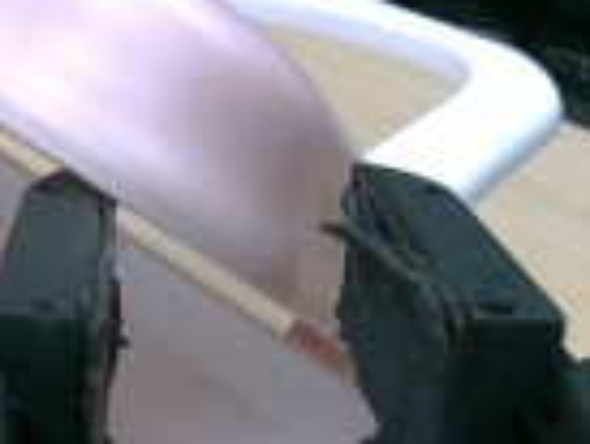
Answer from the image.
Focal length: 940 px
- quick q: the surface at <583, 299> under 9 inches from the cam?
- no
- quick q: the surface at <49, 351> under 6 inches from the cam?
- yes
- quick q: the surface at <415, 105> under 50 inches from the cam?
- yes
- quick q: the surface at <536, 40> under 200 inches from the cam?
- yes
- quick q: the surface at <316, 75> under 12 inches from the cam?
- no
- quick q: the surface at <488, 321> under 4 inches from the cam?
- yes
